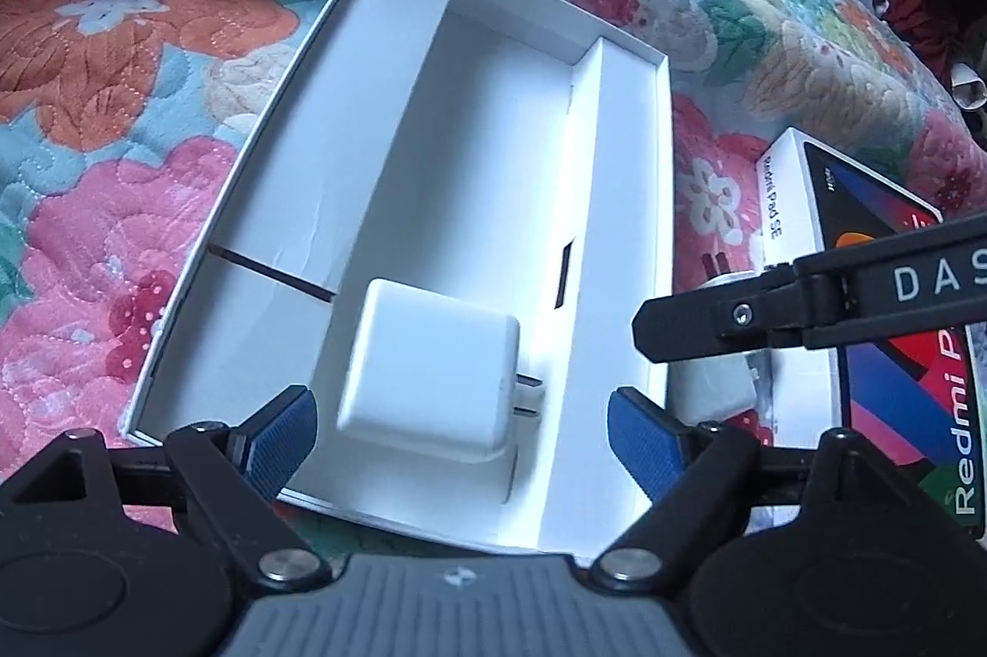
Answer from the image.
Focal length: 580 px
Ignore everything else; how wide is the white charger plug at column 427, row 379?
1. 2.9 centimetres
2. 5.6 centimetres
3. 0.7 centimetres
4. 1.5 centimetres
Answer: 2
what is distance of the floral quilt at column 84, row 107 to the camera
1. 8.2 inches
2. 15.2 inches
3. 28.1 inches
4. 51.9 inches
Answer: 1
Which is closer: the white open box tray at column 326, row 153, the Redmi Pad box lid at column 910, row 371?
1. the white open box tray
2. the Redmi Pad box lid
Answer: 1
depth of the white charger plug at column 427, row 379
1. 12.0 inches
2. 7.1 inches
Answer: 2
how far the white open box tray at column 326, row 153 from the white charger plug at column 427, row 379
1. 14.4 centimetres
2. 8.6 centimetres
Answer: 2
